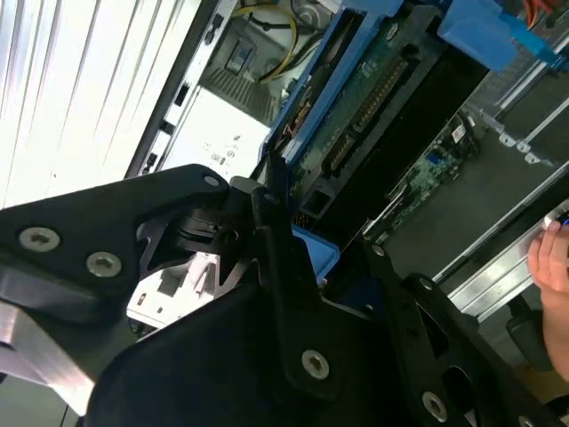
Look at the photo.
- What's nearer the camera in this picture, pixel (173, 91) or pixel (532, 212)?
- pixel (173, 91)
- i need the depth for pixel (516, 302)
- 83.6 cm
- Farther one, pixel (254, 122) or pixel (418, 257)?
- pixel (418, 257)
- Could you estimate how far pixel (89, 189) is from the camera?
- 8.2 cm
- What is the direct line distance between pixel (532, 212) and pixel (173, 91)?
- 34.7 cm
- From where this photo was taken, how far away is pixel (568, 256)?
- 50.4 cm
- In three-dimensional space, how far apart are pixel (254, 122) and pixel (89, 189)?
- 24.4 cm
